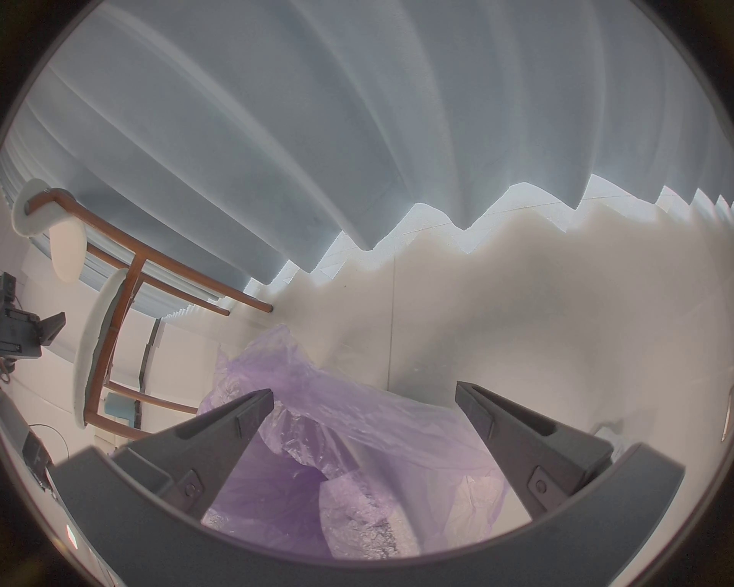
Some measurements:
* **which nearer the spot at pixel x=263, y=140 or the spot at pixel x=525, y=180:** The spot at pixel x=263, y=140.
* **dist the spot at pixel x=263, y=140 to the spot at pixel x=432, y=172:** 24.9 cm.
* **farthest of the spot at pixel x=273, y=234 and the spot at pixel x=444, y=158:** The spot at pixel x=273, y=234.
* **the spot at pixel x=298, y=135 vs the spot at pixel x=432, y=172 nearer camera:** The spot at pixel x=298, y=135.
